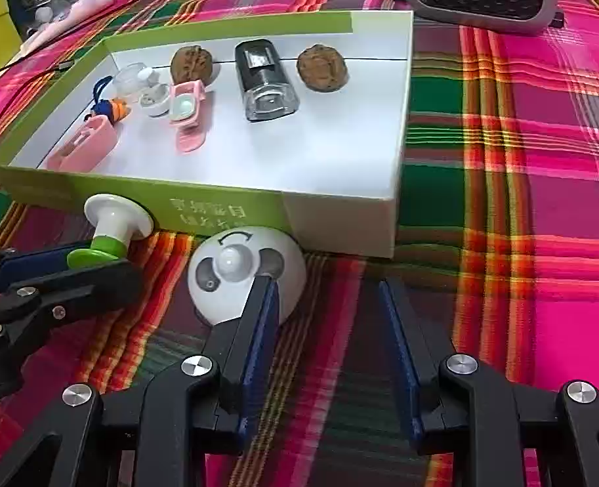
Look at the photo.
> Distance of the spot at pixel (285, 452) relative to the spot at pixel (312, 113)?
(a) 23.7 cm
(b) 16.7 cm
b
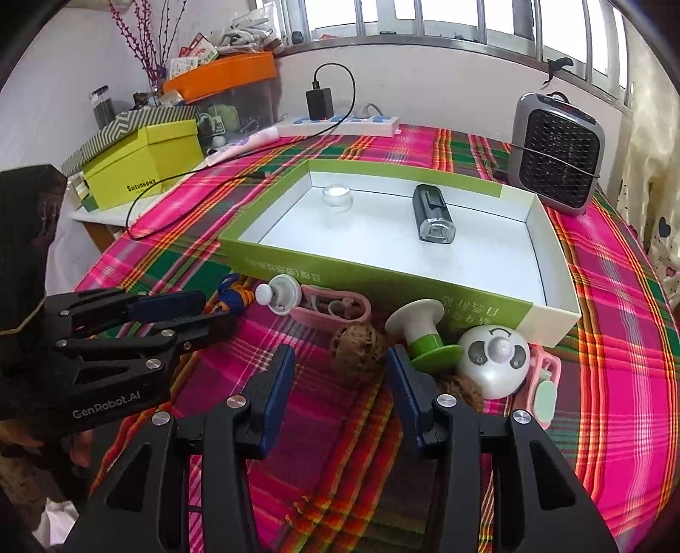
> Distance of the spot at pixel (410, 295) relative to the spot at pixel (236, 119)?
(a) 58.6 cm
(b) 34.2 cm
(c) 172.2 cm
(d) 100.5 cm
a
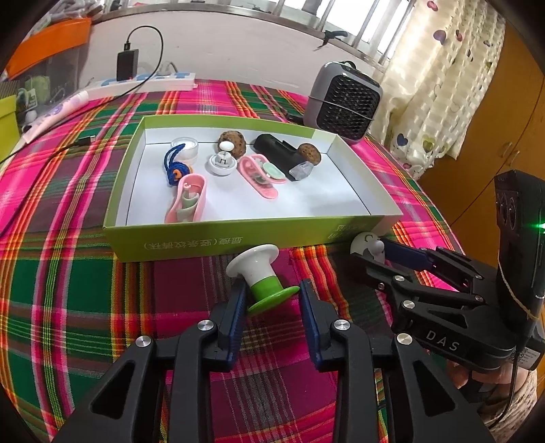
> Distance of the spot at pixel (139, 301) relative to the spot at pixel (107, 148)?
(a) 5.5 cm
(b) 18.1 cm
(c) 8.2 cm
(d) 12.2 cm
b
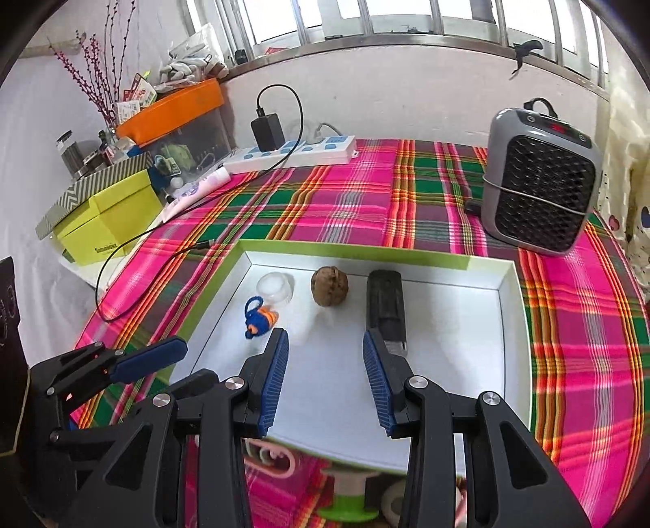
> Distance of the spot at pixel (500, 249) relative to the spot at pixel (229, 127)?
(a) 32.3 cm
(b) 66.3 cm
b
